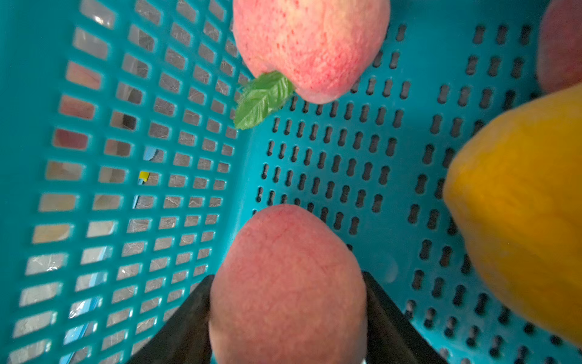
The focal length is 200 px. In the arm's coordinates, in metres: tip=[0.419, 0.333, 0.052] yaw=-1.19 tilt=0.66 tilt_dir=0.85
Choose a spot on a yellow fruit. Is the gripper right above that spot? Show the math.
Yellow fruit: pixel (519, 205)
Going straight down, the gripper lands at: (288, 292)
Error right in the picture: about 0.074 m
Error up in the picture: about 0.039 m
Picture right, in the arm's axes = (cos(yaw), sin(yaw)) = (cos(-1.19), sin(-1.19)) = (0.372, -0.928)
Picture up, in the arm's axes = (-sin(yaw), cos(yaw)) = (0.928, 0.372)
Move = error right * picture right + error up * picture up = 0.074 * (0.372, -0.928) + 0.039 * (0.928, 0.372) = (0.064, -0.054) m
New position = tip + move = (0.419, 0.333) + (0.064, -0.054) = (0.483, 0.279) m
Length of the move = sqrt(0.064^2 + (-0.054)^2) = 0.084 m
Lined up (within 0.02 m)? 0.084 >= 0.02, so no
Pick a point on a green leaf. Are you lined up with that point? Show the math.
Green leaf: pixel (264, 97)
Going straight down, the gripper lands at: (288, 292)
Error right in the picture: about -0.017 m
Error up in the picture: about 0.094 m
Picture right, in the arm's axes = (cos(yaw), sin(yaw)) = (cos(-1.19), sin(-1.19)) = (0.372, -0.928)
Picture up, in the arm's axes = (-sin(yaw), cos(yaw)) = (0.928, 0.372)
Move = error right * picture right + error up * picture up = -0.017 * (0.372, -0.928) + 0.094 * (0.928, 0.372) = (0.081, 0.051) m
New position = tip + move = (0.419, 0.333) + (0.081, 0.051) = (0.500, 0.384) m
Length of the move = sqrt(0.081^2 + 0.051^2) = 0.096 m
Lined up (within 0.02 m)? 0.096 >= 0.02, so no
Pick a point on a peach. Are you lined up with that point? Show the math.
Peach: pixel (285, 252)
Going straight down, the gripper lands at: (288, 292)
Error right in the picture: about 0.007 m
Error up in the picture: about 0.022 m
Picture right, in the arm's axes = (cos(yaw), sin(yaw)) = (cos(-1.19), sin(-1.19)) = (0.372, -0.928)
Picture up, in the arm's axes = (-sin(yaw), cos(yaw)) = (0.928, 0.372)
Move = error right * picture right + error up * picture up = 0.007 * (0.372, -0.928) + 0.022 * (0.928, 0.372) = (0.023, 0.002) m
New position = tip + move = (0.419, 0.333) + (0.023, 0.002) = (0.442, 0.335) m
Length of the move = sqrt(0.023^2 + 0.002^2) = 0.023 m
Lined up (within 0.02 m)? 0.023 >= 0.02, so no
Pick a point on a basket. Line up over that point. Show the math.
Basket: pixel (314, 158)
Going straight down, the gripper lands at: (288, 292)
Error right in the picture: about 0.007 m
Error up in the picture: about 0.065 m
Picture right, in the arm's axes = (cos(yaw), sin(yaw)) = (cos(-1.19), sin(-1.19)) = (0.372, -0.928)
Picture up, in the arm's axes = (-sin(yaw), cos(yaw)) = (0.928, 0.372)
Move = error right * picture right + error up * picture up = 0.007 * (0.372, -0.928) + 0.065 * (0.928, 0.372) = (0.063, 0.018) m
New position = tip + move = (0.419, 0.333) + (0.063, 0.018) = (0.482, 0.351) m
Length of the move = sqrt(0.063^2 + 0.018^2) = 0.066 m
Already lined up (within 0.02 m)? 0.066 >= 0.02, so no
